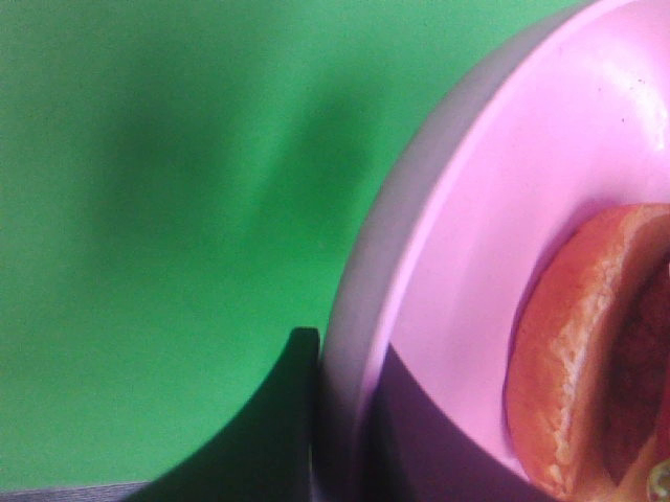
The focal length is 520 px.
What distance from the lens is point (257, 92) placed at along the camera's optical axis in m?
0.211

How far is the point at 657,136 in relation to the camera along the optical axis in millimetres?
170

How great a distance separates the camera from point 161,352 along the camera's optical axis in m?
0.206

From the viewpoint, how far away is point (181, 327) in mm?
208

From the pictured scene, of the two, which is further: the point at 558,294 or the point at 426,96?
the point at 426,96

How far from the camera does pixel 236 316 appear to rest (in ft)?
0.725

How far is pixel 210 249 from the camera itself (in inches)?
8.24

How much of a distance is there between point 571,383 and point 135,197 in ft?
0.507

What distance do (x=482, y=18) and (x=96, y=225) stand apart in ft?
0.707

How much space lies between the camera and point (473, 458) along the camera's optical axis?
0.233 feet

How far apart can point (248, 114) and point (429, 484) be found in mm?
172

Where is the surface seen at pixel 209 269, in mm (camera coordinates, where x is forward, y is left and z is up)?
(211, 50, -15)

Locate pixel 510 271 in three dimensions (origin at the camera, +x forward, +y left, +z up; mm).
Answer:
(158, -53, -12)

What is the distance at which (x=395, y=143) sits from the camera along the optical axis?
0.255m

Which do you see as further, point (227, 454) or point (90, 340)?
point (90, 340)

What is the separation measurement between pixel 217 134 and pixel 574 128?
126mm

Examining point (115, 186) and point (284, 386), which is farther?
point (115, 186)
